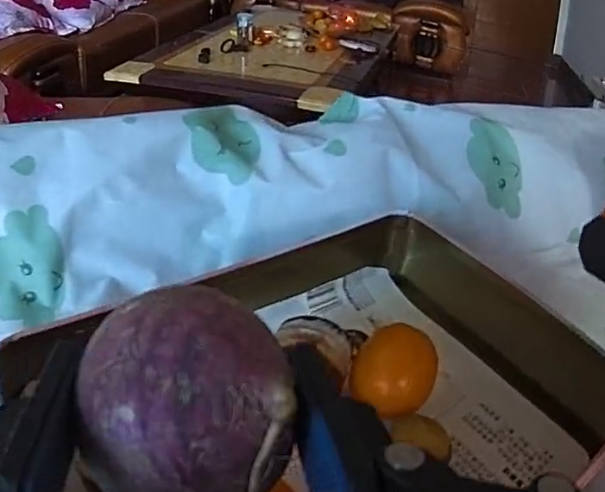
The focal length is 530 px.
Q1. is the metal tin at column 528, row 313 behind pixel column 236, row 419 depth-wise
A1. yes

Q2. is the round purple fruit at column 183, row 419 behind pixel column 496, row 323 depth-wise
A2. no

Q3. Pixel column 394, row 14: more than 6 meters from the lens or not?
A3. no

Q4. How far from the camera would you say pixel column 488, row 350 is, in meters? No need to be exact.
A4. Roughly 0.24 meters.

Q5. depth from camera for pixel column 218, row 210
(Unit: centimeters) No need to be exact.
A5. I'd estimate 27 centimeters.

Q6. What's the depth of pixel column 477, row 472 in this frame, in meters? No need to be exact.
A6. It's roughly 0.19 meters from the lens.

